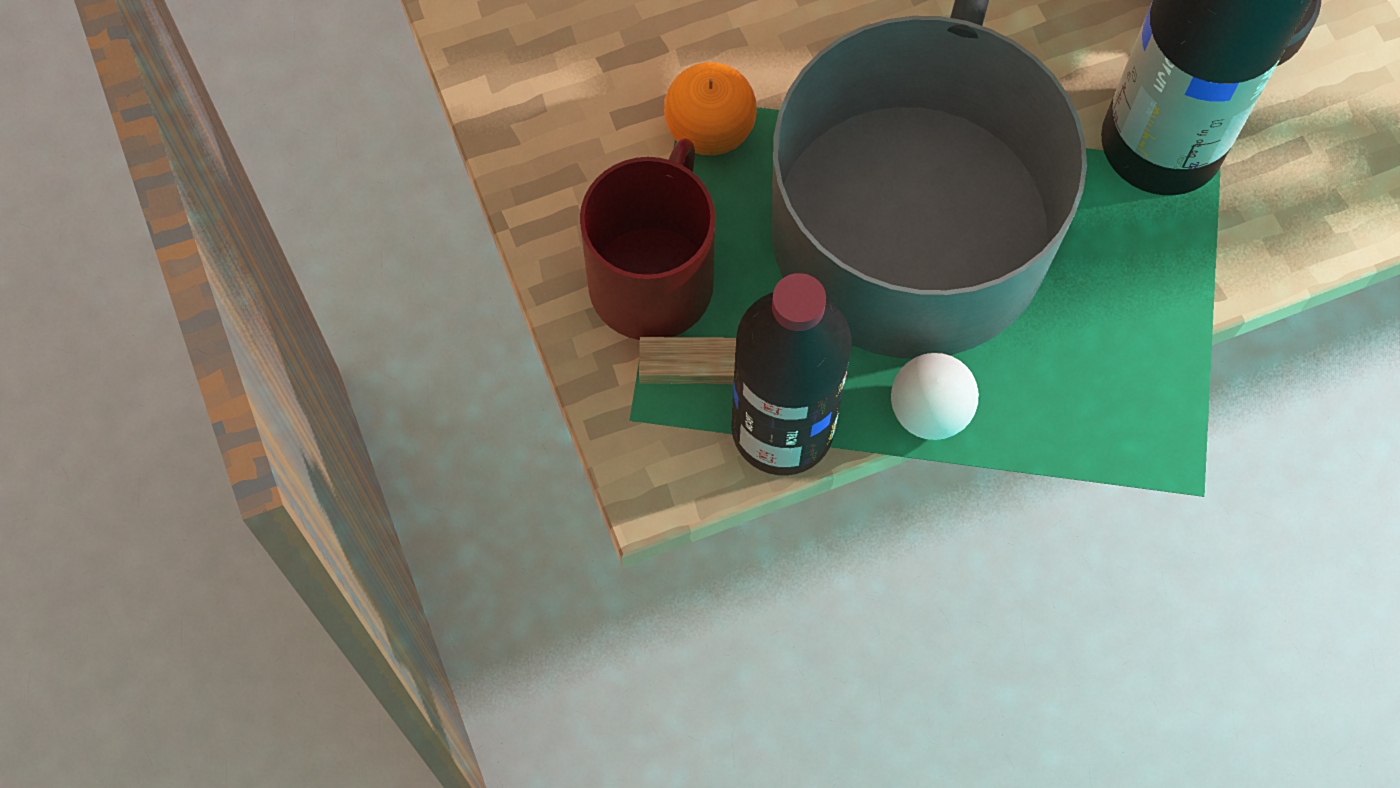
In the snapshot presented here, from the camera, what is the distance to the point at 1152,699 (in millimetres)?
2019

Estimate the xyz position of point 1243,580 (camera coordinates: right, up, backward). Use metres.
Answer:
(0.583, -0.200, -2.065)

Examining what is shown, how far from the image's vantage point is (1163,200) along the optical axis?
4.406 ft

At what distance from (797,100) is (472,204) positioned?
39.74 inches

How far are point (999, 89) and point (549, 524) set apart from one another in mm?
928

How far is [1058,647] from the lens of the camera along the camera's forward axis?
2038mm

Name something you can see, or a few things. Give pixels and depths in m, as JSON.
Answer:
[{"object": "ball", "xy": [934, 396], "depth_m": 1.232}, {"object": "pot", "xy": [925, 180], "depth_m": 1.344}]

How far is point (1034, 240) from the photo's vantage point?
4.355ft

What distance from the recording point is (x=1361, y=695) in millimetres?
2021

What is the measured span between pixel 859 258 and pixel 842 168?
7.0 cm

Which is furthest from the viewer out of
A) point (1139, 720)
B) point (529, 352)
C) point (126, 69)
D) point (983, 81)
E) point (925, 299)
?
point (529, 352)

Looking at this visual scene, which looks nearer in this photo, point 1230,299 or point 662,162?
point 662,162

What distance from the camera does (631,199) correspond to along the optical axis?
50.59 inches

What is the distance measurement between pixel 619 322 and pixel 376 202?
100.2 cm

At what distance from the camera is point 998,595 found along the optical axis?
2.058 meters

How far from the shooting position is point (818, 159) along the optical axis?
1.349 metres

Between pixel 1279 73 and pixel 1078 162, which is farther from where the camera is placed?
pixel 1279 73

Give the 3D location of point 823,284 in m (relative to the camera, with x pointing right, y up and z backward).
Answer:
(0.080, 0.071, -1.244)
